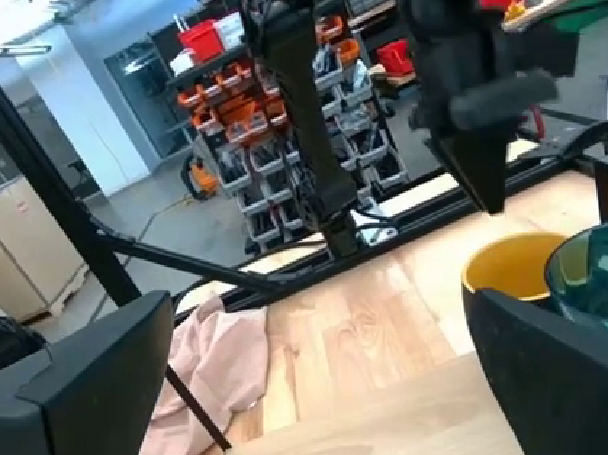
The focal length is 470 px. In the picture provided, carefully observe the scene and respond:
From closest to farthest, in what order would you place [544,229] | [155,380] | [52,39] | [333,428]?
[155,380]
[333,428]
[544,229]
[52,39]

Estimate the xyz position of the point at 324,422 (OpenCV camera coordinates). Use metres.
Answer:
(0.019, 0.187, 0.451)

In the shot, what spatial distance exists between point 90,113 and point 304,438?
17.787ft

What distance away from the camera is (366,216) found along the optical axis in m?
0.828

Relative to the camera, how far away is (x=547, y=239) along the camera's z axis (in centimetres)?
38.3

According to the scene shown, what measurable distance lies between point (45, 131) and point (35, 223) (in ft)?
6.017

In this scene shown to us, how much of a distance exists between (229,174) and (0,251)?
207.3cm

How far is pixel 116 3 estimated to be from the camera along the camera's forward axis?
4.859 meters

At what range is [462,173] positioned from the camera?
1.202 feet

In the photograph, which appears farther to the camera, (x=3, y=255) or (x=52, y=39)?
(x=52, y=39)

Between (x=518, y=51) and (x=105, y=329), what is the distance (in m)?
0.366

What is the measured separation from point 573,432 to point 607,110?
314.2cm

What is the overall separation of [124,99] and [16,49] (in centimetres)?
117.7

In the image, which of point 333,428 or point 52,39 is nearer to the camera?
point 333,428

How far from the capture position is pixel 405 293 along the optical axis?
65.3 cm

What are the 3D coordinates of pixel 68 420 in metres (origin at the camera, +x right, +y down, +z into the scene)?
(-0.032, 0.027, 0.062)

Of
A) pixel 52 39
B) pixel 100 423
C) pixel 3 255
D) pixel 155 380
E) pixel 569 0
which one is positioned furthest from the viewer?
pixel 52 39

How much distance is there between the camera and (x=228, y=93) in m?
2.296

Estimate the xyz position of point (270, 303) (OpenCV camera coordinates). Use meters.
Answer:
(-0.057, 0.127, 0.782)

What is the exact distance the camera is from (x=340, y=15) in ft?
7.137

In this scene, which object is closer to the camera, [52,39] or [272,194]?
[272,194]

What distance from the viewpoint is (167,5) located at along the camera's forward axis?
4.963m

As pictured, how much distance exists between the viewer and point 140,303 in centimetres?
9.5
